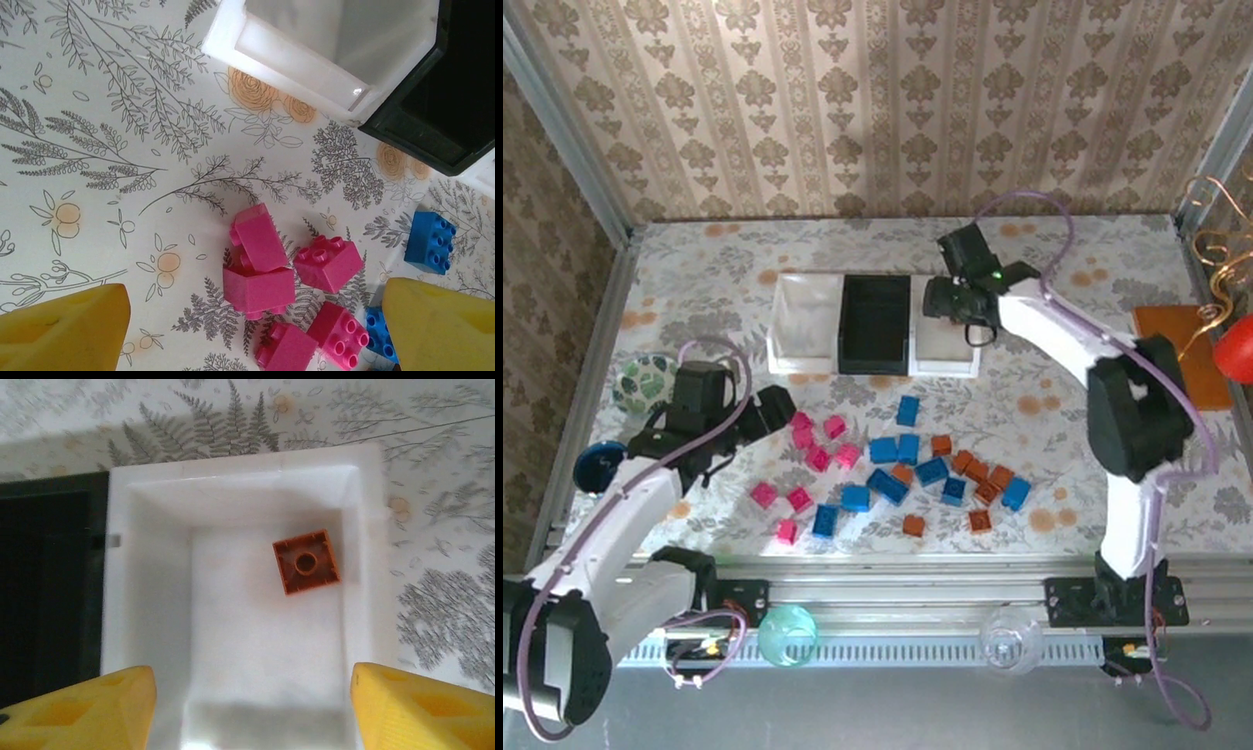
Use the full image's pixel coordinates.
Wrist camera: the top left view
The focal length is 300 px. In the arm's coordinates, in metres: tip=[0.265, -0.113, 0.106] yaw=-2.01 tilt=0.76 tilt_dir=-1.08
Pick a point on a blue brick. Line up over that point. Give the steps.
Blue brick: pixel (430, 240)
Going straight down, the gripper lands at: (176, 265)
Gap right in the image ≈ 0.214 m
Gap up in the image ≈ 0.008 m
Image right, in the arm's axes = (cos(yaw), sin(yaw)) = (cos(-2.01), sin(-2.01)) = (-0.425, -0.905)
Image up, in the arm's axes = (-sin(yaw), cos(yaw)) = (0.905, -0.425)
Move = gap right * image right + gap up * image up = 0.214 * (-0.425, -0.905) + 0.008 * (0.905, -0.425) = (-0.084, -0.197) m
Goal = tip + move = (0.265, -0.113) + (-0.084, -0.197) = (0.181, -0.310) m
Distance to move = sqrt((-0.084)^2 + (-0.197)^2) = 0.214 m
Lined up before the move (within 0.02 m)? 0.214 >= 0.02, so no
